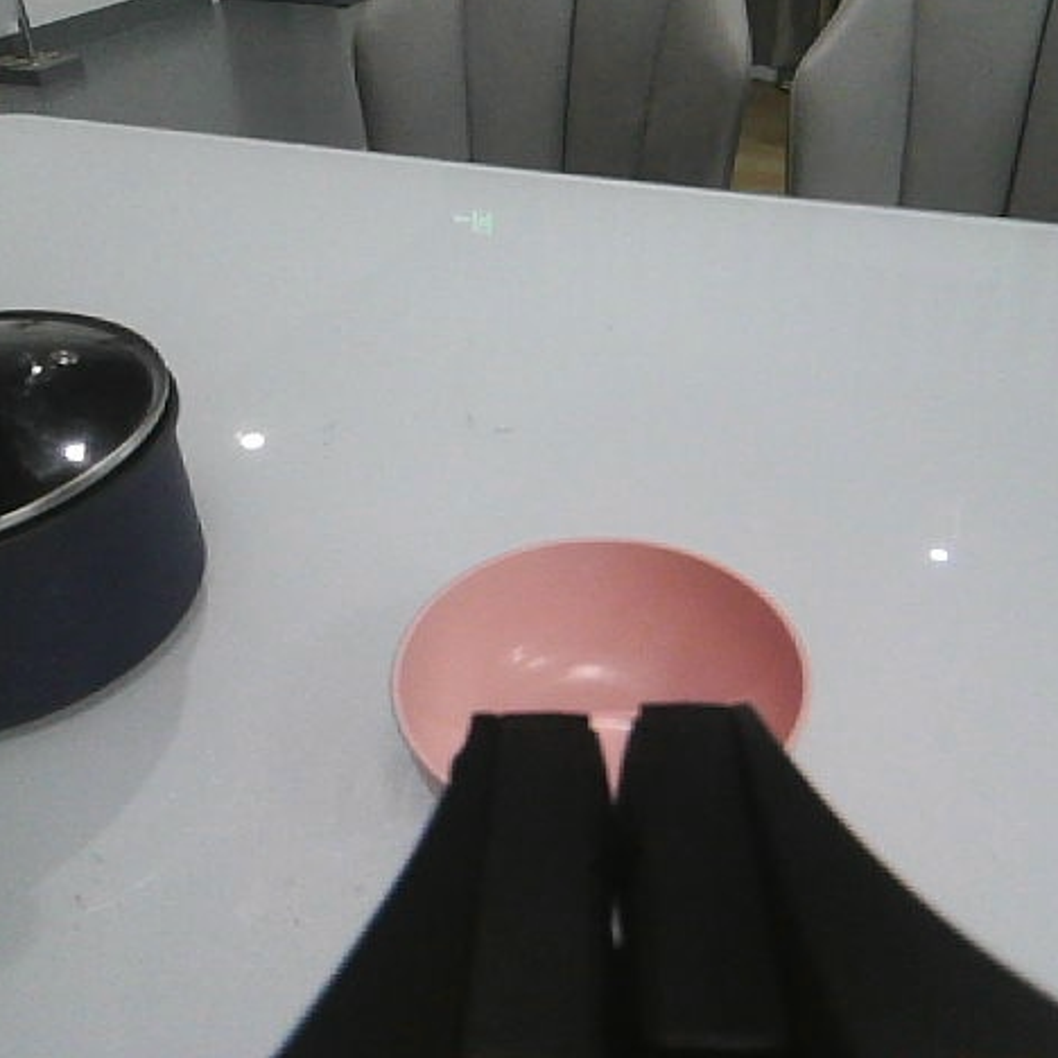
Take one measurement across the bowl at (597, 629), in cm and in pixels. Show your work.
Physical size ≈ 13.0 cm
Opposite edges: (396, 662), (803, 662)
Size in pixels = 803 - 396 = 407 px
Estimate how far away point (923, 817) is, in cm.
37.9
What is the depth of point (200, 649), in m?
0.448
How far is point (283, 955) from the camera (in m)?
0.337
